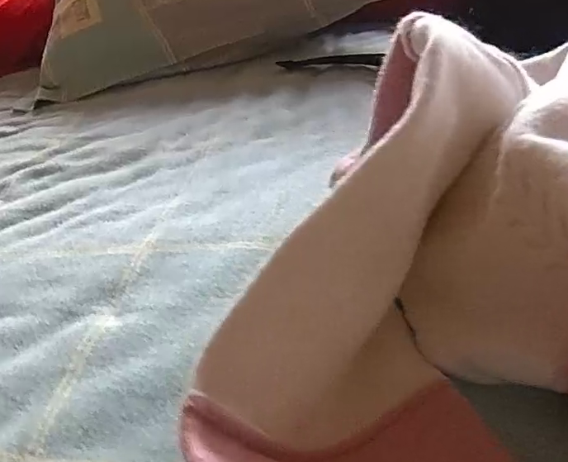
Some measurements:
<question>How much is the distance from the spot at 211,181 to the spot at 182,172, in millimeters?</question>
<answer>32 mm</answer>
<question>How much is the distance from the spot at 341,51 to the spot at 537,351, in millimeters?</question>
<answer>511 mm</answer>
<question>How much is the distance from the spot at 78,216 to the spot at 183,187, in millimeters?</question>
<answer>74 mm</answer>
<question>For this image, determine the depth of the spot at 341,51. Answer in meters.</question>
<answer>0.623 m</answer>
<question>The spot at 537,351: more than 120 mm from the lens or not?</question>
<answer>yep</answer>
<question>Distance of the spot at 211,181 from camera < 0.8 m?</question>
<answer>yep</answer>
